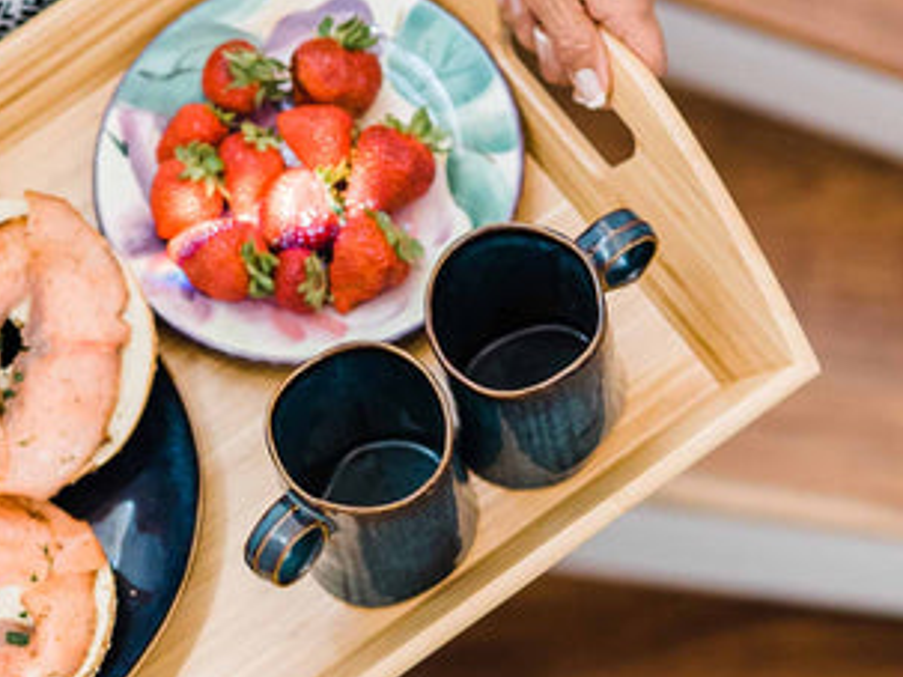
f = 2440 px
The distance between the lens and the black ceramic mug at x=534, y=341 is 100.9 cm.
Relative to the camera, the surface at x=499, y=96 sits at a depth of 106.0 cm.
In the real scene, the floral ceramic plate at x=406, y=87 and the black ceramic mug at x=534, y=341 are separated by 14.4 cm, point to point.
Looking through the camera, the floral ceramic plate at x=406, y=87 is about 107.8 cm away.
Seen from the camera, the strawberry at x=394, y=162 lies at a depth of 102.7 cm.
The camera sees the surface at x=296, y=90 at a depth of 106.7 cm.
